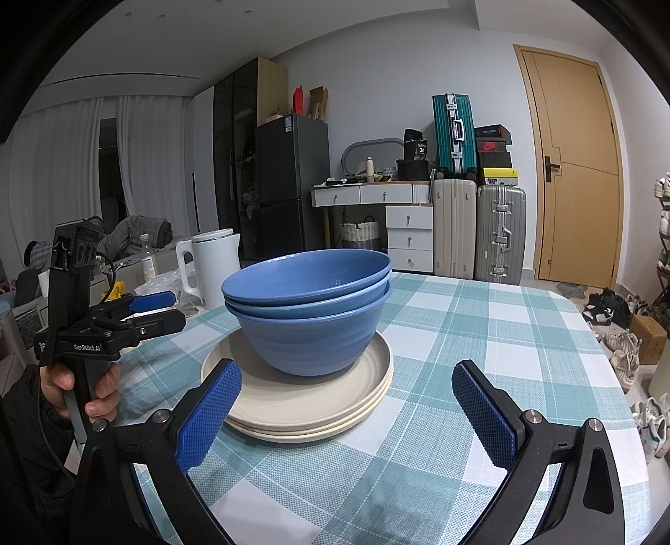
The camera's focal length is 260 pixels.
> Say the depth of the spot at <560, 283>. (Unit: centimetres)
175
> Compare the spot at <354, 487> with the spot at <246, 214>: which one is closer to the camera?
spot at <354, 487>
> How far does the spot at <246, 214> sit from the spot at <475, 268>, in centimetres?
232
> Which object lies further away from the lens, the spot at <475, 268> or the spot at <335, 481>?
spot at <475, 268>
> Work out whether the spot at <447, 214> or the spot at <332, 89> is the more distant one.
spot at <332, 89>
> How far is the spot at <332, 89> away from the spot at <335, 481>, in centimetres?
293
